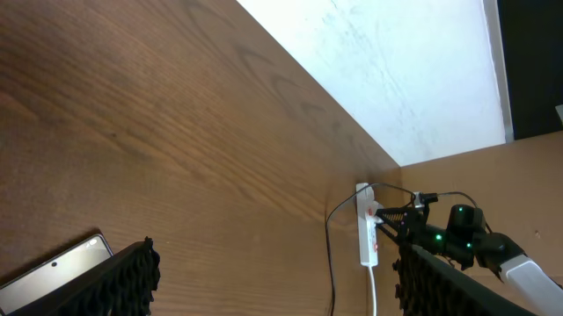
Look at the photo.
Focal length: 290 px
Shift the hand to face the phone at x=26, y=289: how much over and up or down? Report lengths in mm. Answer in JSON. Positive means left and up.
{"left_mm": 195, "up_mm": -112}
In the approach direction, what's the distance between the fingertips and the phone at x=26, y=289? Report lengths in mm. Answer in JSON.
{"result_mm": 78}
